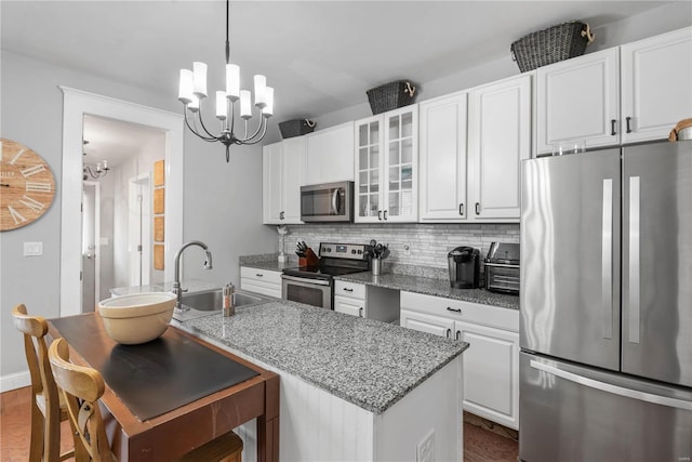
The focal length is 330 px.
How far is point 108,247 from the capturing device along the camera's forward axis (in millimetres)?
6023

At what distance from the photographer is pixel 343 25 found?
7.15 ft

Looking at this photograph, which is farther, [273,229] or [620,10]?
[273,229]

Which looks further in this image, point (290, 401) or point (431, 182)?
point (431, 182)

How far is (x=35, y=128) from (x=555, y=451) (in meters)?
4.25

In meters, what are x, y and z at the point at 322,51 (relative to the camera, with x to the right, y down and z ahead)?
(-0.18, -1.36, 2.50)

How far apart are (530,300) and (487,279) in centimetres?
57

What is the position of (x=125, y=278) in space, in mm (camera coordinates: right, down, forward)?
(-3681, 796, 5516)

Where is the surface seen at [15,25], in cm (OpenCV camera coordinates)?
(-223, -139, 223)

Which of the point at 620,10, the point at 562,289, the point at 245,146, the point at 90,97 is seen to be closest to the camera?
the point at 562,289

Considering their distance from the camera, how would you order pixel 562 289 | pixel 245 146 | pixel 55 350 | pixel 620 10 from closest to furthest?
pixel 55 350, pixel 562 289, pixel 620 10, pixel 245 146

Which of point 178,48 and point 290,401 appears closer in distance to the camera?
point 290,401

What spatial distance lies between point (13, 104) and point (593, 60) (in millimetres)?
4129

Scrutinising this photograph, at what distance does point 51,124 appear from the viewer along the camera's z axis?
275 cm

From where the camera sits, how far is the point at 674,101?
67.4 inches

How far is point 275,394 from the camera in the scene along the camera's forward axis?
1.08 meters

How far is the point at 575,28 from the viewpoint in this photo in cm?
204

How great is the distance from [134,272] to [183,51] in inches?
154

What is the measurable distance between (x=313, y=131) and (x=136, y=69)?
5.99 ft

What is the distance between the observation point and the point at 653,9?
6.62ft

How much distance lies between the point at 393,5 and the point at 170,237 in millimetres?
2948

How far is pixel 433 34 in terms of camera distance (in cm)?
229

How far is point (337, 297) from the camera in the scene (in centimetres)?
297
